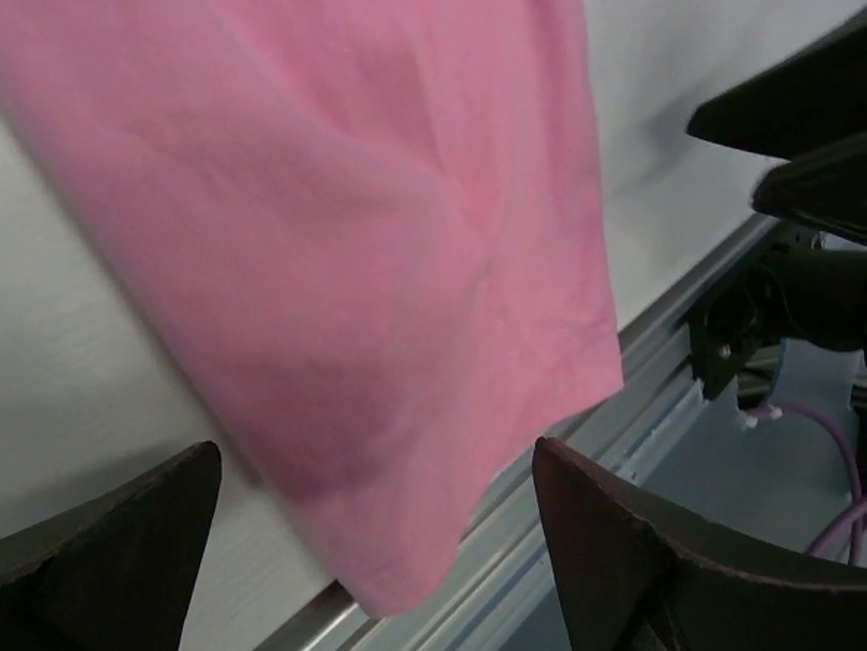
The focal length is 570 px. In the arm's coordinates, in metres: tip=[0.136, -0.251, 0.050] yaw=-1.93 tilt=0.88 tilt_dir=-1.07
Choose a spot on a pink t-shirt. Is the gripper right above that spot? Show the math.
Pink t-shirt: pixel (372, 261)
Spot straight below the gripper: (312, 414)
Gap right in the picture ≈ 0.023 m
Gap up in the picture ≈ 0.045 m
Picture right, in the arm's axes = (cos(yaw), sin(yaw)) = (cos(-1.93), sin(-1.93)) = (-0.352, -0.936)
Picture up, in the arm's axes = (-sin(yaw), cos(yaw)) = (0.936, -0.352)
Move = gap right × picture right + gap up × picture up = 0.023 × (-0.352, -0.936) + 0.045 × (0.936, -0.352) = (0.034, -0.037) m
Goal = tip + move = (0.136, -0.251) + (0.034, -0.037) = (0.170, -0.288) m
Distance to move = √(0.034² + (-0.037)²) = 0.050 m
Lined up (within 0.02 m)? 0.050 ≥ 0.02, so no
